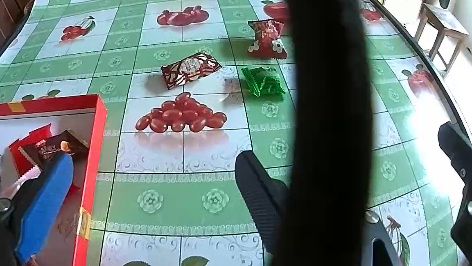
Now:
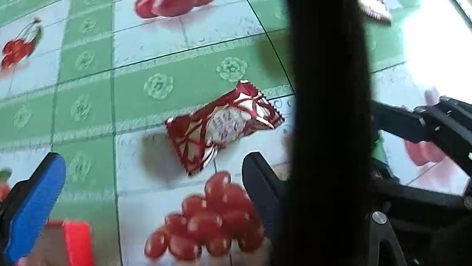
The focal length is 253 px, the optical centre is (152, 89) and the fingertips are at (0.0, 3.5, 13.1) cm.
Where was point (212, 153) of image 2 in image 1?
[182, 78]
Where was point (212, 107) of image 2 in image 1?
[185, 58]
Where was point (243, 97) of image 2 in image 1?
[202, 55]
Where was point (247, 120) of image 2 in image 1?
[201, 63]
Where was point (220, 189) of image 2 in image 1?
[183, 99]
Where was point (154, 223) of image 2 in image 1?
[144, 112]
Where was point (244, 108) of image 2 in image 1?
[200, 58]
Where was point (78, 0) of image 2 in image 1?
[122, 10]
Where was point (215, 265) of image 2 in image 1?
[174, 136]
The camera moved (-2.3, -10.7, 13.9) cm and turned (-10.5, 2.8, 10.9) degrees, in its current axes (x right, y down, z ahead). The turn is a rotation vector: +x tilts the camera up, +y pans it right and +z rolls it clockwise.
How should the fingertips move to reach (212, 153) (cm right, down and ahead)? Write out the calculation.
Match in image 1: (182, 78)
Lens distortion: small
With the camera's turn undone = (182, 78) rotated by (10.5, -2.8, -10.9) degrees = (163, 27)
Shift in y = 27 - 153 = -126 px
Pixels from centre = 27 - 89 = -62 px
Depth = (focal length * move down - pixels from centre * move ahead) / shift = (253 * (-10.7) - (-62) * 13.9) / (-126) = (-2707.1 - (-861.8)) / (-126) = -1845.3 / (-126) = 14.6 cm
Right of the camera ≈ 3.6 cm
Down from the camera ≈ 3.9 cm
From the fingertips = (right, down, depth) - fingertips = (3.6, 3.9, 14.6) - (0.0, 3.5, 13.1) = (3.6, 0.4, 1.5) cm
If I closed now, would that point be between the fingertips? maybe
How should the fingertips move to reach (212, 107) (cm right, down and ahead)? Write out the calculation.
Match in image 1: (185, 58)
Lens distortion: small
With the camera's turn undone = (185, 58) rotated by (10.5, -2.8, -10.9) degrees = (162, 5)
Shift in y = 5 - 107 = -102 px
Pixels from centre = 5 - 89 = -84 px
Depth = (focal length * move down - pixels from centre * move ahead) / shift = (253 * (-10.7) - (-84) * 13.9) / (-102) = (-2707.1 - (-1167.6)) / (-102) = -1539.5 / (-102) = 15.1 cm
Right of the camera = (x - centre x) * depth / focal length = (212 - 152) * 15.1 / 253 = 3.6 cm
Down from the camera = (y - centre y) * depth / focal length = (107 - 89) * 15.1 / 253 = 1.1 cm
From the fingertips = (right, down, depth) - fingertips = (3.6, 1.1, 15.1) - (0.0, 3.5, 13.1) = (3.6, -2.4, 2.0) cm
If I closed now, would that point be between the fingertips? no
